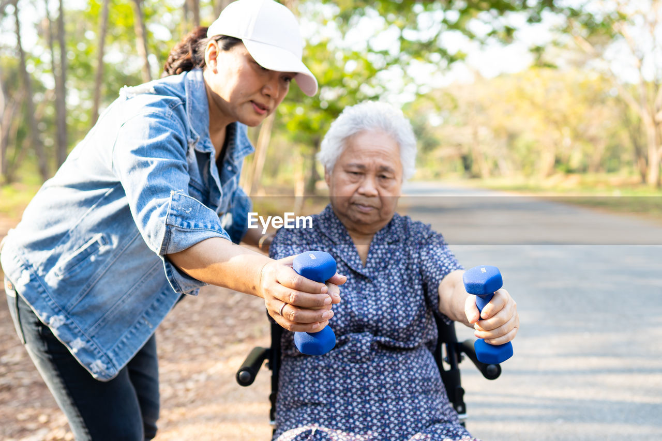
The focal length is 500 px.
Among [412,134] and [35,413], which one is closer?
[412,134]

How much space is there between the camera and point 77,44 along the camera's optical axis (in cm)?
1078

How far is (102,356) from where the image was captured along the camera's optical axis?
1.50 m

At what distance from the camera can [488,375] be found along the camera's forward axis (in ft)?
6.00

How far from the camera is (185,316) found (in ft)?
16.4

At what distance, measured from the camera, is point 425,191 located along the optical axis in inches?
896

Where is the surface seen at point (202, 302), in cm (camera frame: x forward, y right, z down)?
(544, -140, 90)

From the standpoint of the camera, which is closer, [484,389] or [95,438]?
[95,438]

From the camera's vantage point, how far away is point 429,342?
196 centimetres

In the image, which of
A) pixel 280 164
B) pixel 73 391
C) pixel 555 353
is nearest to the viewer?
pixel 73 391

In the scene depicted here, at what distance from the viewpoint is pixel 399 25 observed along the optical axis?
806 centimetres

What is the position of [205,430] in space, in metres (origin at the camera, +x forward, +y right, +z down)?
(2.81, -0.71, 1.18)

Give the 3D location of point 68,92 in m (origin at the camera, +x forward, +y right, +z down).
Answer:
(18.80, -9.91, -4.83)

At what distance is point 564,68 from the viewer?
24.3 m

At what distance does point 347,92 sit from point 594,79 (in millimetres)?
16235

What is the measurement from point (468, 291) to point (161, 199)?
70cm

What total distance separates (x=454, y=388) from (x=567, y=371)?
1815mm

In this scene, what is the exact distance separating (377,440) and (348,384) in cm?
20

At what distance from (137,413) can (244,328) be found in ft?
9.52

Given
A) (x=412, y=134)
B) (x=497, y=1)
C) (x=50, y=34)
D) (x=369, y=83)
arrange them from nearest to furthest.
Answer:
(x=412, y=134) < (x=497, y=1) < (x=50, y=34) < (x=369, y=83)

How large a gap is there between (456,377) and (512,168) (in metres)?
49.5

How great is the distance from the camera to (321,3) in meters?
8.52

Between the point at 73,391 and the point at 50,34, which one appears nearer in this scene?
the point at 73,391
